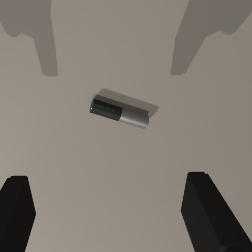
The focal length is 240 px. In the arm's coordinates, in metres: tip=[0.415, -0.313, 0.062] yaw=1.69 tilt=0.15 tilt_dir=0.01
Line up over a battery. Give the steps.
Battery: at (119, 114)
Where the gripper would land: (107, 98)
Offset right in the image ≈ 0.008 m
Offset up in the image ≈ -0.008 m
Image right, in the arm's axes = (cos(yaw), sin(yaw)) = (cos(1.69), sin(1.69)) = (-0.119, 0.993)
Image up, in the arm's axes = (-sin(yaw), cos(yaw)) = (-0.993, -0.119)
Move = offset right * image right + offset up * image up = 0.008 * (-0.119, 0.993) + (-0.008) * (-0.993, -0.119) = (0.007, 0.009) m
New position = tip + move = (0.415, -0.313) + (0.007, 0.009) = (0.422, -0.304) m
Distance to move = sqrt(0.007^2 + 0.009^2) = 0.011 m
Lined up to begin with (within 0.02 m)? 0.011 < 0.02, so yes
